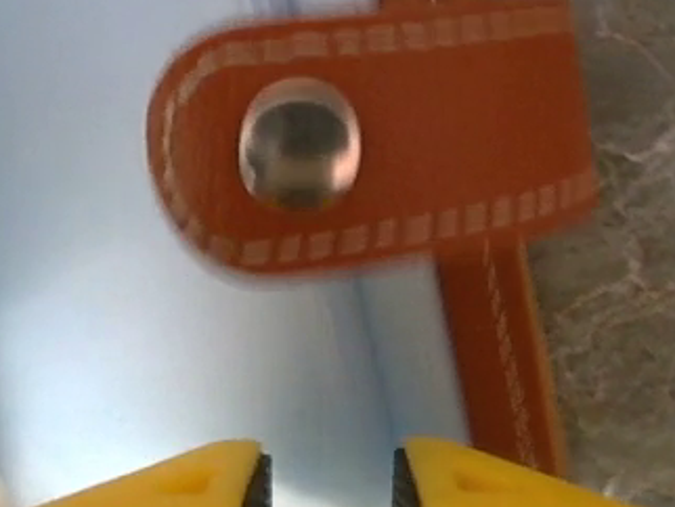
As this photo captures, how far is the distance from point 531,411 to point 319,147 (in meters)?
0.041

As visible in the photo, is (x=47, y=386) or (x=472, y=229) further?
(x=47, y=386)

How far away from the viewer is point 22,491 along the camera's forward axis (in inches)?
4.81

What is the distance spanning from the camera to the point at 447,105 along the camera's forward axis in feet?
0.274

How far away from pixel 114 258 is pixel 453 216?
0.145 feet

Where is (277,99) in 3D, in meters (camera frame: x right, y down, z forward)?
(-0.006, -0.016, 0.082)

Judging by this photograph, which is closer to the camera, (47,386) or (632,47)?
(632,47)

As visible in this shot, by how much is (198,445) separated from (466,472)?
0.132ft

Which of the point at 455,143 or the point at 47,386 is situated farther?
the point at 47,386

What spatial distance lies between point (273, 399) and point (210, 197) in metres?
0.029

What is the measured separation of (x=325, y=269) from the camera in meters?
0.087

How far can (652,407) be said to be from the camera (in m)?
0.097

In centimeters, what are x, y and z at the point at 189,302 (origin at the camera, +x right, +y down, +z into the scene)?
(-1.8, 0.6, 10.2)

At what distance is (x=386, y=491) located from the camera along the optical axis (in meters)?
0.102

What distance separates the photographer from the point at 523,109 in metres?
0.085

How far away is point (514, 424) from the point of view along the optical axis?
9.9 cm

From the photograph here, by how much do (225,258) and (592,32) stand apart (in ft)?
0.154

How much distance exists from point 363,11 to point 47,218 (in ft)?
0.168

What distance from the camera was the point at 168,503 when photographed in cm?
7.7

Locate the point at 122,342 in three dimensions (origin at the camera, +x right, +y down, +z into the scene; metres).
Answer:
(-0.028, 0.011, 0.107)

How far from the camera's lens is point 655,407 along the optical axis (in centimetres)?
9.7
